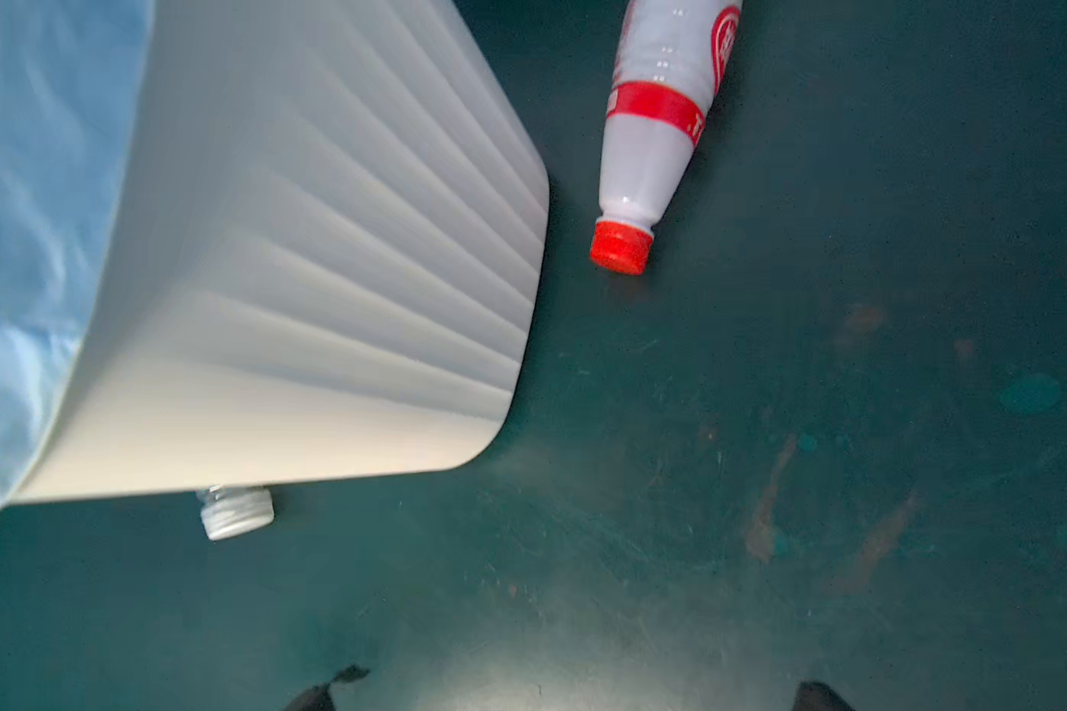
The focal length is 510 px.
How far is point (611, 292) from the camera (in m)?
0.285
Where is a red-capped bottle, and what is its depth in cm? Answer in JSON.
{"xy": [662, 115], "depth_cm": 23.9}
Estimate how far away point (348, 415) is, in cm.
17.8
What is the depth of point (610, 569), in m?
0.270
